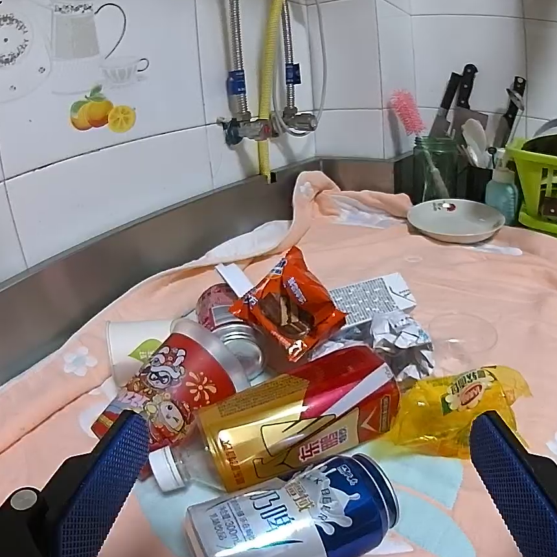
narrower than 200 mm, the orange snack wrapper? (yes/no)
Yes.
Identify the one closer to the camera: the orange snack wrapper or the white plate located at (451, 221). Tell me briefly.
Pretty sure it's the orange snack wrapper.
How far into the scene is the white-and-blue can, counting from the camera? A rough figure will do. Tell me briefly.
Maybe 169 mm.
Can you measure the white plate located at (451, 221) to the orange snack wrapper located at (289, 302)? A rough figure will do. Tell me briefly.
I'd say 509 mm.
